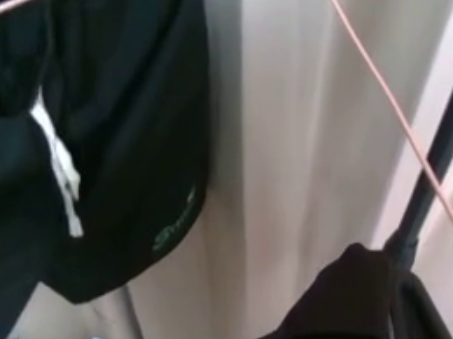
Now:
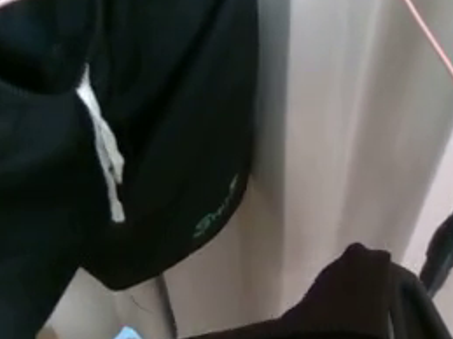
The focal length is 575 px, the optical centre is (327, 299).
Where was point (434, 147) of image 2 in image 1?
[387, 163]
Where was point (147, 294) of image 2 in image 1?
[113, 305]
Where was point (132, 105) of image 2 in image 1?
[85, 123]
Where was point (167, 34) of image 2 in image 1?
[121, 56]
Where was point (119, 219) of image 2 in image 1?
[78, 234]
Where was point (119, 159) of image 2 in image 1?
[75, 176]
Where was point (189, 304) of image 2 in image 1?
[155, 315]
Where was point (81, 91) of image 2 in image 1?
[34, 112]
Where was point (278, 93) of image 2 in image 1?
[235, 111]
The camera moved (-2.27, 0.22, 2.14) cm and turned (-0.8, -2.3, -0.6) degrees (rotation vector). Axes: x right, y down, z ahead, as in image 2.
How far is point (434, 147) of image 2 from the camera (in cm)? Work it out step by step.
In image 1: (387, 163)
Lens distortion: small
Corrected for the turn = (387, 163) rotated by (0.8, 2.3, 0.6) degrees = (412, 155)
Parallax in x = 412 − 434 = -22 px
Pixels from centre = 412 − 327 = 85 px
Depth = (focal length × move right − pixels from centre × move ahead) ÷ parallax = (575 × (-2.27) − 85 × 2.14) ÷ (-22) = (-1305.25 − 181.9) ÷ (-22) = -1487.15 ÷ (-22) = 67.6 cm
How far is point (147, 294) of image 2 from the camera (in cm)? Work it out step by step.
In image 1: (113, 305)
Lens distortion: small
Corrected for the turn = (113, 305) rotated by (0.8, 2.3, 0.6) degrees = (139, 295)
Parallax in x = 139 − 147 = -8 px, too small to triangulate
Depth ≈ 99.9 cm
